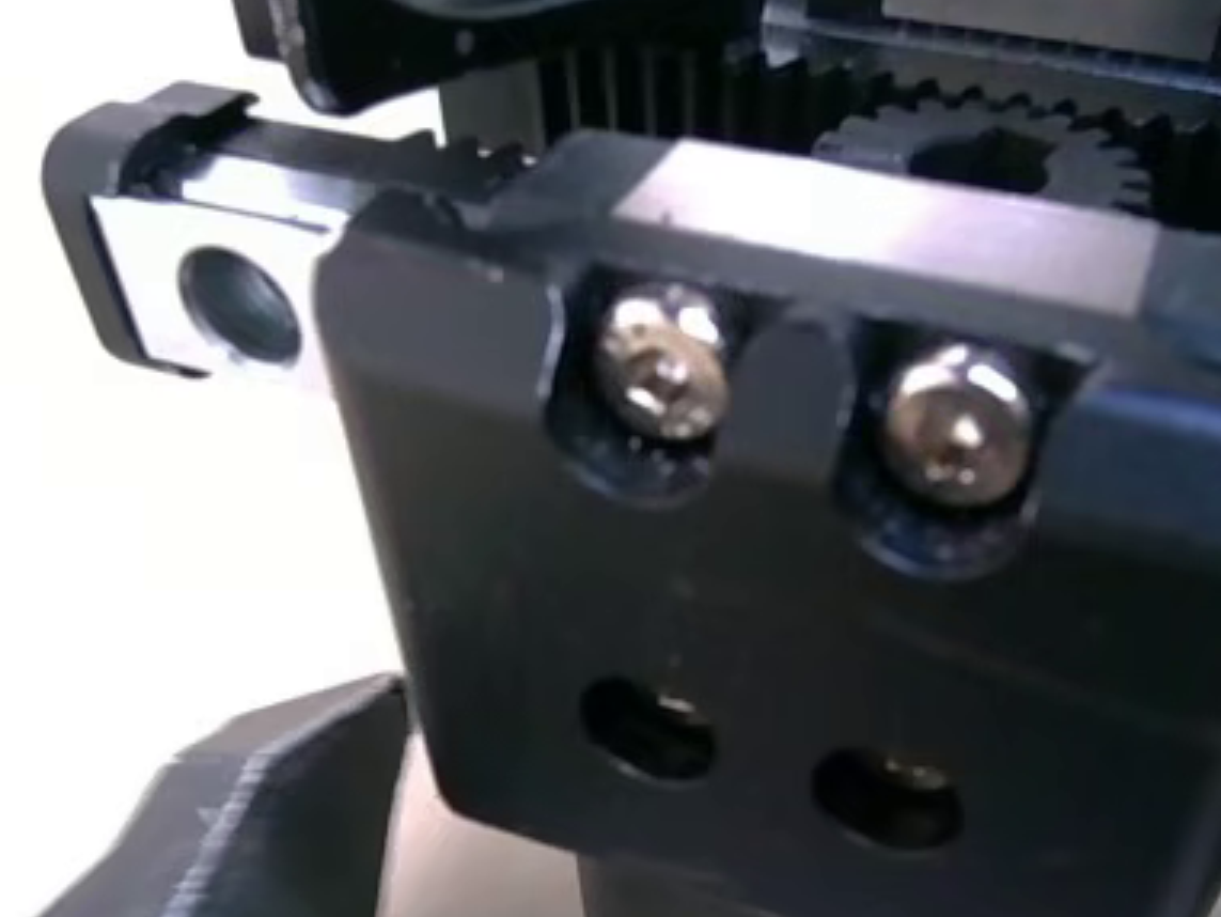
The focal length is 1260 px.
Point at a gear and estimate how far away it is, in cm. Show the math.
Pixel: (991, 145)
Endpoints: (846, 119), (1142, 171)
Span in the image = √((1142 - 846)² + (171 - 119)²) = 301 px
True span ≈ 1.5 cm
Distance from the camera = focal length · true span / span in the image = 1260 · 1.5 / 301 = 6.3 cm
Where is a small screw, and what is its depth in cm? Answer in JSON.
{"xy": [956, 463], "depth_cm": 4.6}
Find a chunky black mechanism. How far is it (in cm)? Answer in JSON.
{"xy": [940, 376], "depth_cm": 4.4}
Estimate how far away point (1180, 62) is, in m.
0.067
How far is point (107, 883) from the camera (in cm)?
6.3
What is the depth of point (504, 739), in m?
0.057
